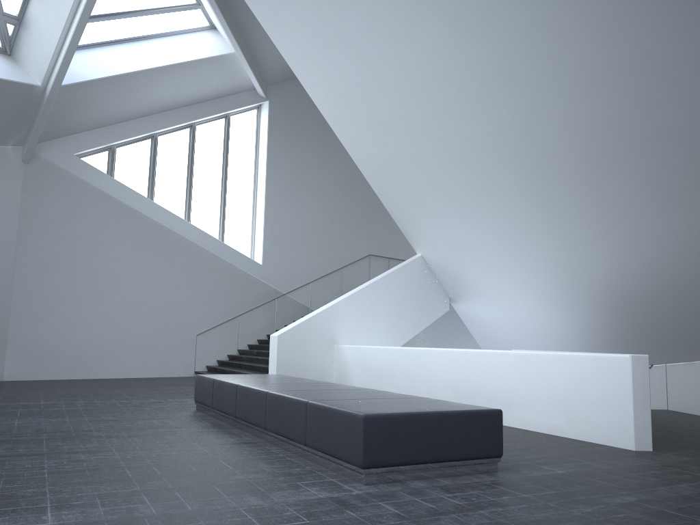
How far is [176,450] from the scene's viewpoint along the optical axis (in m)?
6.29

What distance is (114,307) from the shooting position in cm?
1710

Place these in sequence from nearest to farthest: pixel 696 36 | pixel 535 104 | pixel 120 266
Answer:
pixel 696 36 → pixel 535 104 → pixel 120 266

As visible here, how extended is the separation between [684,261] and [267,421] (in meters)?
6.61

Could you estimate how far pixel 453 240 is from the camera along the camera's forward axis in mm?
14923

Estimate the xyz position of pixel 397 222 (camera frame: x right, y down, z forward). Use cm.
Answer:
(131, -111, 1677)

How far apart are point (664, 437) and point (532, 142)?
4643 millimetres

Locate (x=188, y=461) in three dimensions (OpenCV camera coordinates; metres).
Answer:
(-1.53, 1.88, 5.75)

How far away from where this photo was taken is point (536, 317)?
1492cm

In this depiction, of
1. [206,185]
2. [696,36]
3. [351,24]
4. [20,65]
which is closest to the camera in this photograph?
[696,36]

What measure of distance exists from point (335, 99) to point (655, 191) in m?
7.31

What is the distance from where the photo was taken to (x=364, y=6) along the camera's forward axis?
391 inches

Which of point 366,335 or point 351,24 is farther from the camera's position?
point 366,335

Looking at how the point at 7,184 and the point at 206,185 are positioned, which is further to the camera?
the point at 206,185

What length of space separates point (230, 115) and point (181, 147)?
224 centimetres

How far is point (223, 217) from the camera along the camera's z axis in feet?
66.8

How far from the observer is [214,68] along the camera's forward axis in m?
18.4

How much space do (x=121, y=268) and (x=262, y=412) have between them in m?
11.7

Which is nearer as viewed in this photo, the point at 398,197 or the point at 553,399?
the point at 553,399

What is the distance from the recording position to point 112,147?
1794 centimetres

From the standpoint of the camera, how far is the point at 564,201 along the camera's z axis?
1015cm

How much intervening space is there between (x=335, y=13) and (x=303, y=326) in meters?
6.44

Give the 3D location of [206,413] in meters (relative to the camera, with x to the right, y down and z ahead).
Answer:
(-2.22, 2.34, 9.36)
